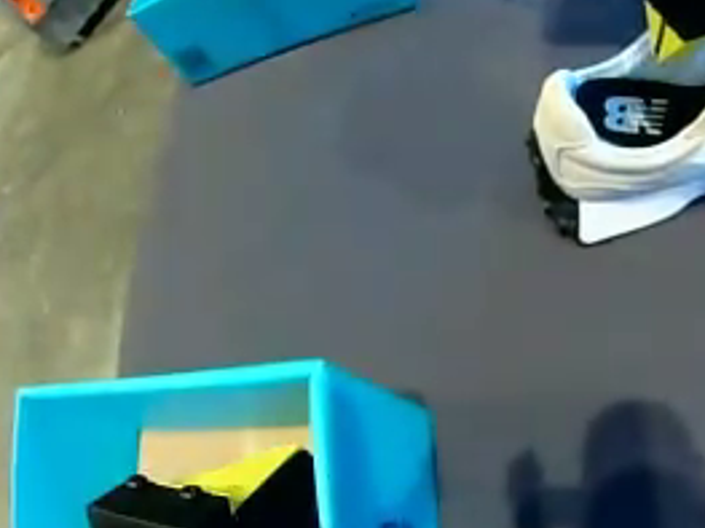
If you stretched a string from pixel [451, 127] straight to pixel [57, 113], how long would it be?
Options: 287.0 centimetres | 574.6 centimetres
287.0 centimetres
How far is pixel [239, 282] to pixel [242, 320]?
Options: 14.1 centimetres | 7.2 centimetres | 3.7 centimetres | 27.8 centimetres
3.7 centimetres
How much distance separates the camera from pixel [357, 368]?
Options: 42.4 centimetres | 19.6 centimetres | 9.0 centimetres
42.4 centimetres
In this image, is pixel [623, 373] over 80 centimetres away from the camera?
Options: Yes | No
No
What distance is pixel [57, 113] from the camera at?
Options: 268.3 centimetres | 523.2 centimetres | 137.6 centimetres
268.3 centimetres
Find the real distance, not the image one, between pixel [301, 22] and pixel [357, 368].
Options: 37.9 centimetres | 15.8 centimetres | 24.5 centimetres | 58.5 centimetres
37.9 centimetres
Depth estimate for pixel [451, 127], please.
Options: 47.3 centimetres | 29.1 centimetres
47.3 centimetres
